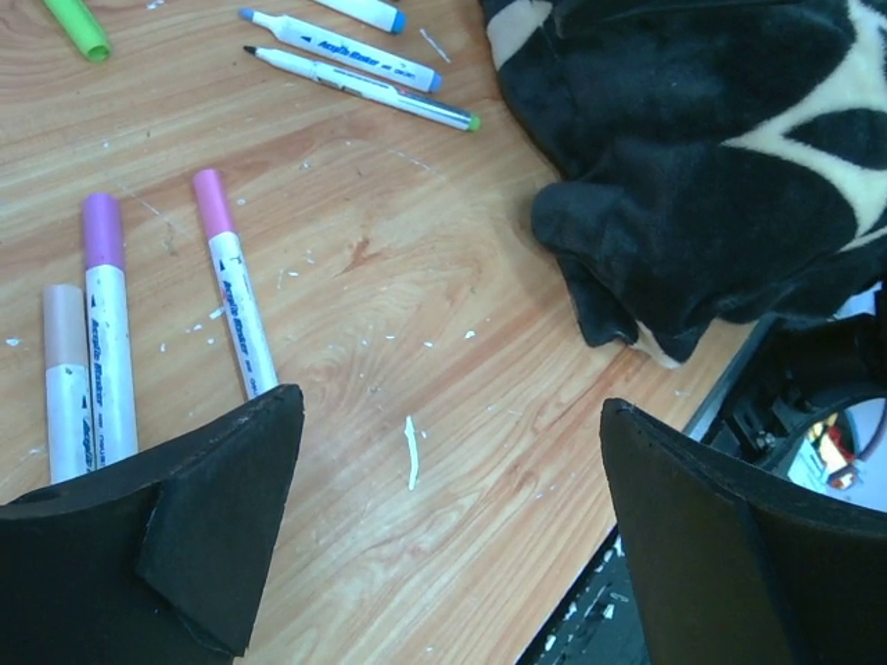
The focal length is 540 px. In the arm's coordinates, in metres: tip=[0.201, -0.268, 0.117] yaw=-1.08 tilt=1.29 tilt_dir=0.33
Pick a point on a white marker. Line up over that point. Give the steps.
White marker: pixel (103, 229)
Spot straight below the gripper: (332, 455)
Offset right in the picture ~ -0.103 m
Offset up in the picture ~ 0.072 m
Picture right, in the arm's axes = (cos(yaw), sin(yaw)) = (cos(-1.08), sin(-1.08)) = (0.471, -0.882)
Picture up, in the arm's axes = (-sin(yaw), cos(yaw)) = (0.882, 0.471)
Move = offset right * picture right + offset up * picture up = -0.103 * (0.471, -0.882) + 0.072 * (0.882, 0.471) = (0.015, 0.125) m
Target = tip + move = (0.201, -0.268) + (0.015, 0.125) = (0.216, -0.143) m
Distance to move = sqrt(0.015**2 + 0.125**2) = 0.126 m
Lined up to begin with (within 0.02 m)? 0.126 >= 0.02, so no
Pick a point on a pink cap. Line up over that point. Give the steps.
Pink cap: pixel (208, 180)
Spot straight below the gripper: (332, 455)
Offset right in the picture ~ -0.072 m
Offset up in the picture ~ 0.108 m
Picture right, in the arm's axes = (cos(yaw), sin(yaw)) = (cos(-1.08), sin(-1.08)) = (0.471, -0.882)
Picture up, in the arm's axes = (-sin(yaw), cos(yaw)) = (0.882, 0.471)
Move = offset right * picture right + offset up * picture up = -0.072 * (0.471, -0.882) + 0.108 * (0.882, 0.471) = (0.061, 0.114) m
Target = tip + move = (0.201, -0.268) + (0.061, 0.114) = (0.262, -0.154) m
Distance to move = sqrt(0.061**2 + 0.114**2) = 0.129 m
Lined up to begin with (within 0.02 m)? 0.129 >= 0.02, so no
